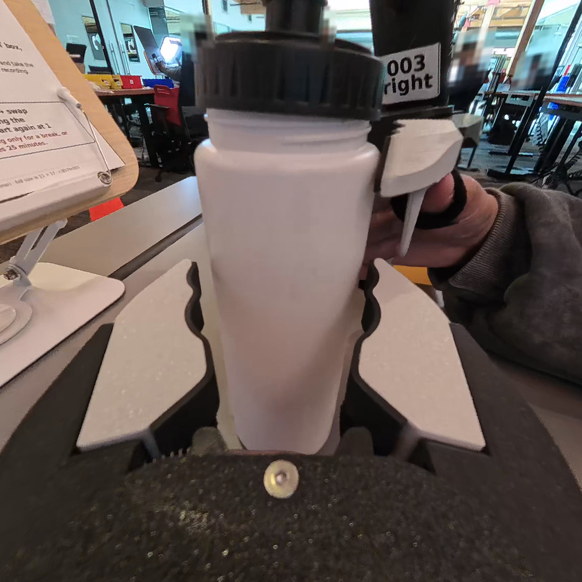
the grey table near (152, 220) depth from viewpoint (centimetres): 49.4
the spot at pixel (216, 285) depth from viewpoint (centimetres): 11.8
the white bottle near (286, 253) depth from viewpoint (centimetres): 9.3
